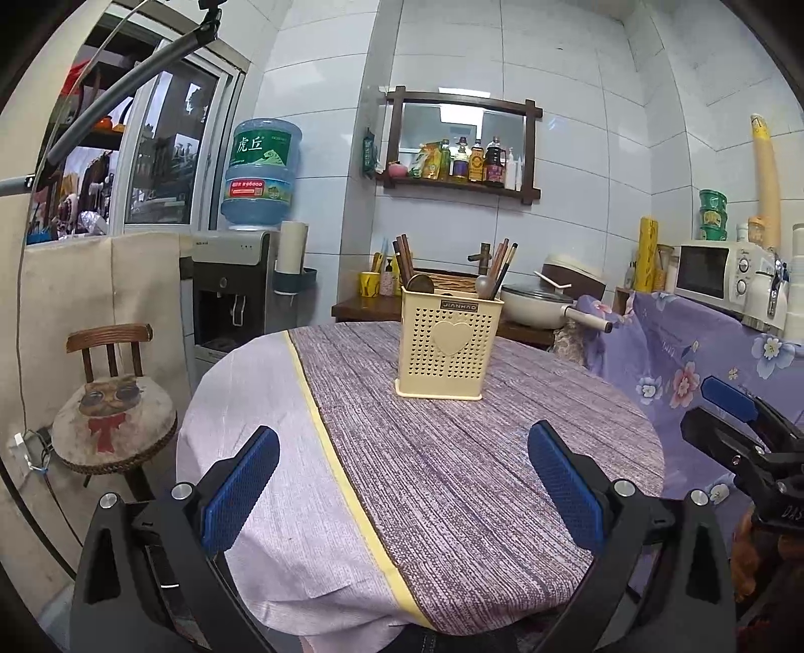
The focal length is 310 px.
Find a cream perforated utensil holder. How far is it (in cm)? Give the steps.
Pixel: (447, 327)
Edges: (400, 341), (491, 348)
Apparent size = √((491 − 400)² + (348 − 341)²) = 91 px
Actual size ≈ 13.2 cm
Distance = focal length × actual size / apparent size = 310 × 13.2 / 91 = 45.0 cm
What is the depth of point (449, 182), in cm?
123.7
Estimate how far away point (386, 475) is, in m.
0.28
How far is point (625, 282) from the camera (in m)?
1.27
